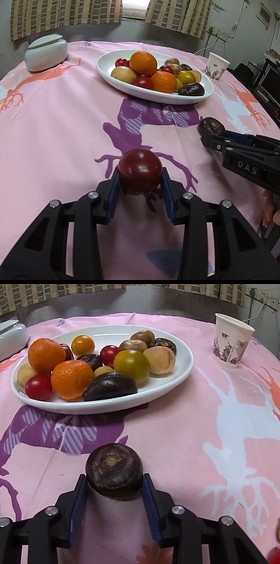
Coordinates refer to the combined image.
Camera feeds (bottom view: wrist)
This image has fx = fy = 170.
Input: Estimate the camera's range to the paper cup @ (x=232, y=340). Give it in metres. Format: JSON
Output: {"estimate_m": 0.181}
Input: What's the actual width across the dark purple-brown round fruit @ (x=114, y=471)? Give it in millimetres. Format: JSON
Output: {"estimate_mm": 40}
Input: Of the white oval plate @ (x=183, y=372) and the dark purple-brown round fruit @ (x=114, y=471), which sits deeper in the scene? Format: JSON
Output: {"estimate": "white oval plate"}
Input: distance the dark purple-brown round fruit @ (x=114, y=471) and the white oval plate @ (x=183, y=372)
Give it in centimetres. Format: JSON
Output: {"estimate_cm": 12.8}
